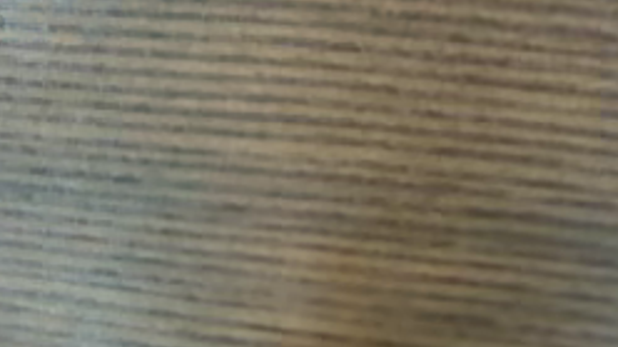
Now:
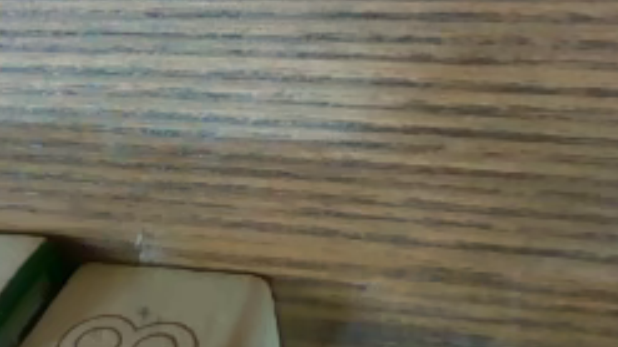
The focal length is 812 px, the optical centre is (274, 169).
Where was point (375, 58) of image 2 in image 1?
[152, 293]
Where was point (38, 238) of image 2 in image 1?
out of view
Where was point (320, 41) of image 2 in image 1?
[108, 275]
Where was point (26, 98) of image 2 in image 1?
out of view
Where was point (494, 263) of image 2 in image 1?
out of view
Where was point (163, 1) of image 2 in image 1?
out of view
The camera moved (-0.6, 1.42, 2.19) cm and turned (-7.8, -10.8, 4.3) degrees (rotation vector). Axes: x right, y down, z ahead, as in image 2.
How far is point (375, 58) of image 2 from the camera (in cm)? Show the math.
In image 1: (152, 293)
Lens distortion: small
Corrected for the turn = (152, 293) rotated by (7.8, 10.8, -4.3) degrees = (312, 184)
Shift in y = 184 - 58 = 126 px
Pixels from centre = 184 - 169 = 15 px
Depth = (focal length × move down - pixels from centre × move ahead) / shift = (812 × 1.42 - 15 × 2.19) / 126 = (1153.04 - 32.85) / 126 = 1120.19 / 126 = 8.9 cm
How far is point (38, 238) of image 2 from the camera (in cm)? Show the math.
In image 1: out of view, so can't triangulate
Depth ≈ 11.7 cm
